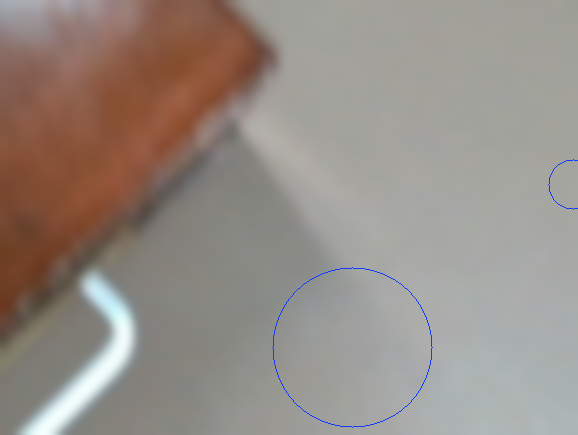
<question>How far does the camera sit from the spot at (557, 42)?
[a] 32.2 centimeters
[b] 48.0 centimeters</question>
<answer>b</answer>
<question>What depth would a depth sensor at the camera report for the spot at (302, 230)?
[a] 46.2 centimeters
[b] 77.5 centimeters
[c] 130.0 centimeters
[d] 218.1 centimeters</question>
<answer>a</answer>
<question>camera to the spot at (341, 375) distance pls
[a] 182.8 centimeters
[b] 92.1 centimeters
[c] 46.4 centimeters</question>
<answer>c</answer>
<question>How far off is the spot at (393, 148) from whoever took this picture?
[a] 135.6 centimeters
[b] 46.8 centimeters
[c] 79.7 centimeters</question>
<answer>b</answer>
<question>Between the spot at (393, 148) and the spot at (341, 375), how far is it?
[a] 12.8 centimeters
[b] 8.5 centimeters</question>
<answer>a</answer>
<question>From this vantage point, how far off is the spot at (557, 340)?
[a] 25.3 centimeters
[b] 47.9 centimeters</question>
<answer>b</answer>
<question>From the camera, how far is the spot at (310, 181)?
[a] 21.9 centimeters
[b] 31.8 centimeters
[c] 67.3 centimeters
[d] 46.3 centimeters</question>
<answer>d</answer>
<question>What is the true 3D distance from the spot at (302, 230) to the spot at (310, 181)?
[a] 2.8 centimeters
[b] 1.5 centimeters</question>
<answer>a</answer>
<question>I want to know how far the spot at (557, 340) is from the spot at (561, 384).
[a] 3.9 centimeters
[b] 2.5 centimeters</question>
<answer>b</answer>
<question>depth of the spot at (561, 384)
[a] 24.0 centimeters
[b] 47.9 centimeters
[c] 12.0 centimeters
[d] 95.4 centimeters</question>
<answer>b</answer>
